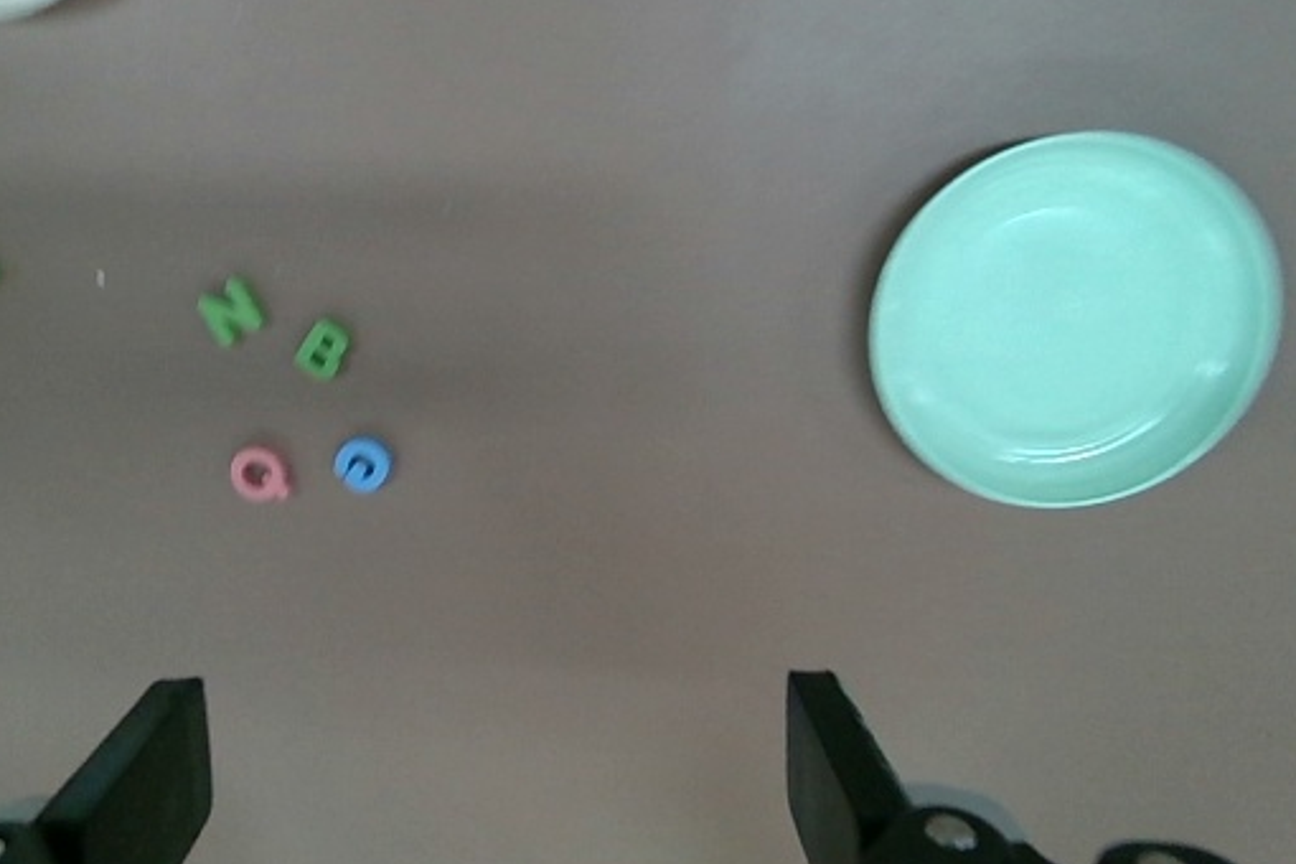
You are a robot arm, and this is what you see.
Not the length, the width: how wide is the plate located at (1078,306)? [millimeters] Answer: 201mm
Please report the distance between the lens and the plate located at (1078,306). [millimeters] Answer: 519mm
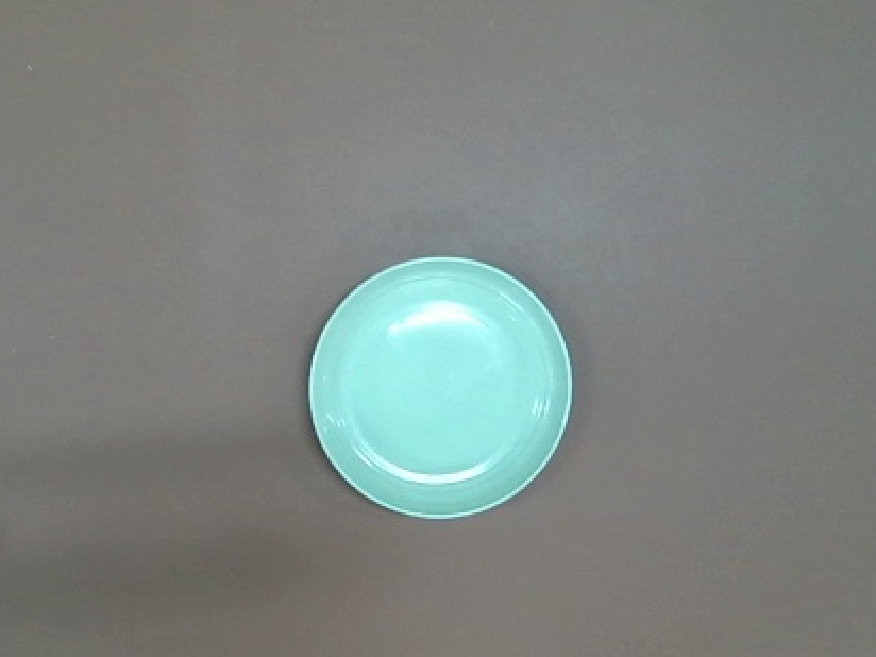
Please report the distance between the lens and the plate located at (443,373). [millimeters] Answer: 637mm
